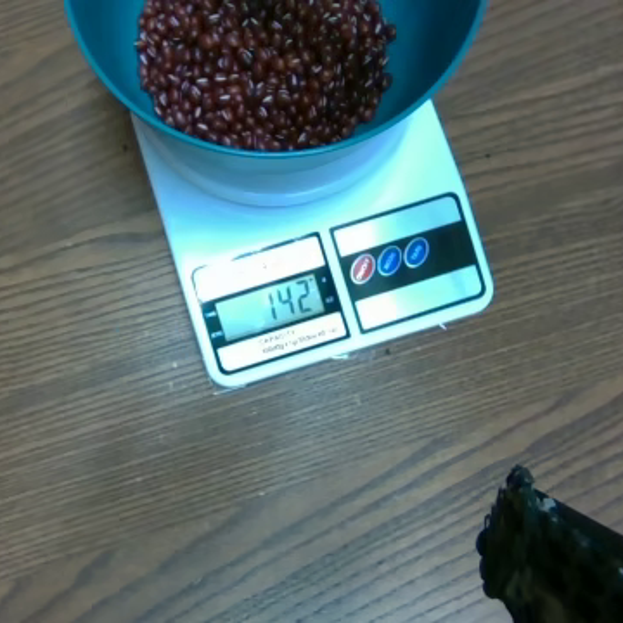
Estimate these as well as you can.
Q1. how far is the blue bowl at (450, 25) away from the gripper tips
Measure in m.
A1. approx. 0.224 m

Q2. how far is the display at (282, 303) away from the gripper tips
Measure in m.
A2. approx. 0.194 m

Q3. how far is the white scale at (327, 253) away from the gripper tips
Measure in m.
A3. approx. 0.206 m

